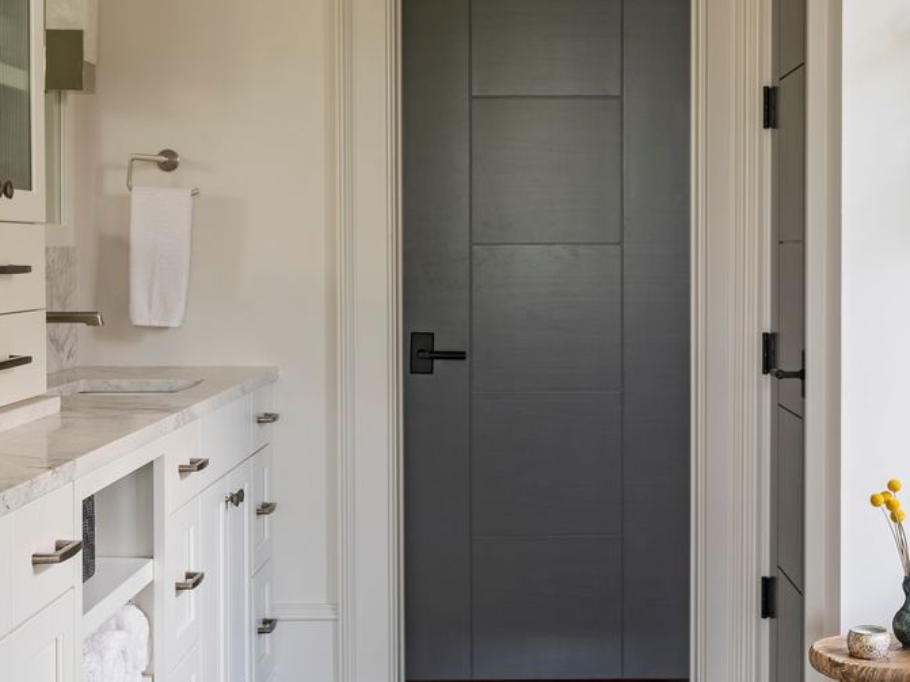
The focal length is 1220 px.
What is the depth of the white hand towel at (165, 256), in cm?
318.4
